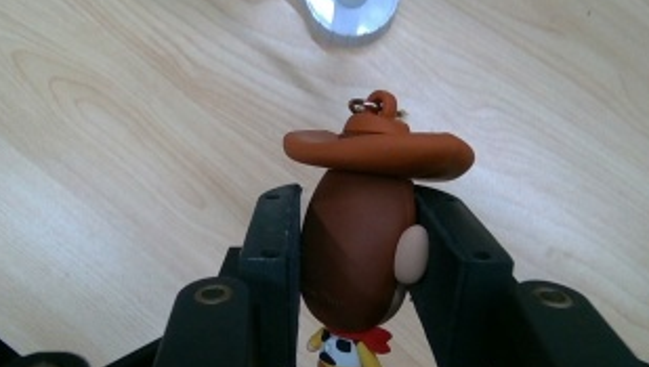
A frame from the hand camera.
Input: I want to know how far the small cowboy figure keychain at (362, 240) is from the camera.
1: 8.7 centimeters 2: 18.7 centimeters
Output: 1
Input: Work out how far point (360, 70) is from the camera's viewpoint.
1: 49.7 centimeters 2: 29.3 centimeters
Output: 2
Input: Point (501, 230) is how far from the camera?
1: 6.0 centimeters 2: 16.8 centimeters 3: 10.0 centimeters 4: 28.3 centimeters
Output: 4
Input: please estimate depth for point (562, 234)
1: 28.4 centimeters 2: 53.7 centimeters 3: 15.0 centimeters
Output: 1
